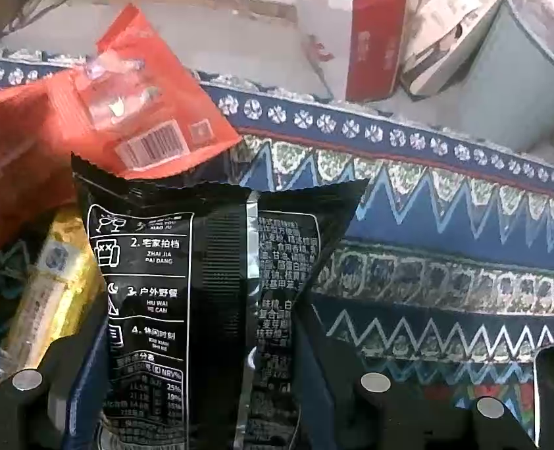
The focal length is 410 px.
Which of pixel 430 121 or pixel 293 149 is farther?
pixel 430 121

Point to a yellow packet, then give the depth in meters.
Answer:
[54,298], 0.160 meters

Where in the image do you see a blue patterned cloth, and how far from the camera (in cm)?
(482, 278), 22.0 cm

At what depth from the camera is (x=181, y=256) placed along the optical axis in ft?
0.319

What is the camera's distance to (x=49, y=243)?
0.169 metres

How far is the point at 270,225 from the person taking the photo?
4.21 inches

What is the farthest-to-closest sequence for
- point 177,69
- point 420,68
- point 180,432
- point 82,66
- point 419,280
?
1. point 420,68
2. point 419,280
3. point 177,69
4. point 82,66
5. point 180,432

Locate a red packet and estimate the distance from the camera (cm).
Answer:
(94, 133), 16.8 cm

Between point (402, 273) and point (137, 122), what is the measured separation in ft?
0.514

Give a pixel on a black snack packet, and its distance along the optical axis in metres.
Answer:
[212, 298], 0.096 metres

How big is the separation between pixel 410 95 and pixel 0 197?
0.723m

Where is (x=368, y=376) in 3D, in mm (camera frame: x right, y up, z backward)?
(20, -31, -79)

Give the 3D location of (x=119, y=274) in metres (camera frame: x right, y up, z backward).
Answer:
(-0.038, -0.013, -0.094)

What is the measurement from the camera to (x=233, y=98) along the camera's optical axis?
220 mm

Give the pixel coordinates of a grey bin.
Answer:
(541, 74)

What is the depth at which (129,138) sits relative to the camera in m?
0.175

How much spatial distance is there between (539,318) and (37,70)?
360 millimetres

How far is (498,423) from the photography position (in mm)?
65

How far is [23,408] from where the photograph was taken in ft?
0.191

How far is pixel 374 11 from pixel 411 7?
0.087 m

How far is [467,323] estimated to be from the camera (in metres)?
0.214

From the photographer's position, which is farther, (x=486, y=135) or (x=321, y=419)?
(x=486, y=135)
